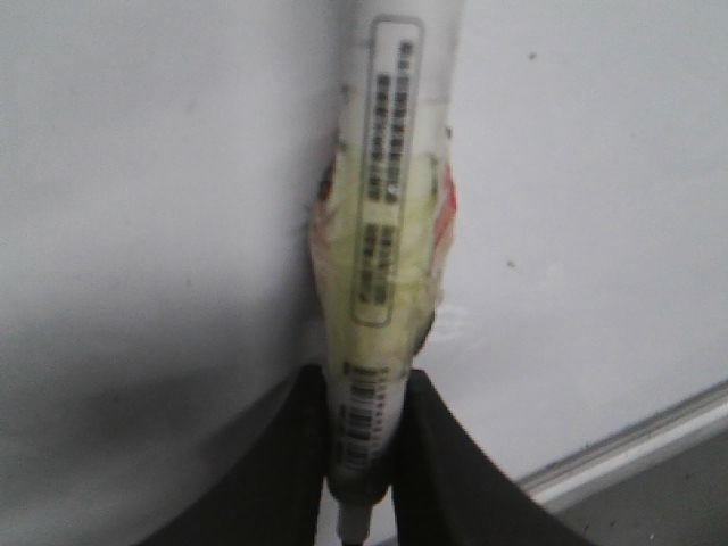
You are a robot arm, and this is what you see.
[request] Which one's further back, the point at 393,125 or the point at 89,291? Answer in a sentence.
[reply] Out of the point at 393,125 and the point at 89,291, the one further from the camera is the point at 89,291.
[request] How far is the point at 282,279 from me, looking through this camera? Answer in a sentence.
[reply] The z-distance from the camera to the point at 282,279 is 10.6 cm.
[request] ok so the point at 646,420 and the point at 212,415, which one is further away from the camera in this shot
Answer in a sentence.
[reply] Looking at the point at 646,420 and the point at 212,415, the one further back is the point at 646,420.
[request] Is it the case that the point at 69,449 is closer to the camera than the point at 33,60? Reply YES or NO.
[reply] NO
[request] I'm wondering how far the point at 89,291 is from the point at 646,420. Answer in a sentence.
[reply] The straight-line distance between the point at 646,420 and the point at 89,291 is 15.6 cm.
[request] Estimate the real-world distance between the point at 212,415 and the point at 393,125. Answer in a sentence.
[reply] The actual distance between the point at 212,415 and the point at 393,125 is close to 7.6 cm.
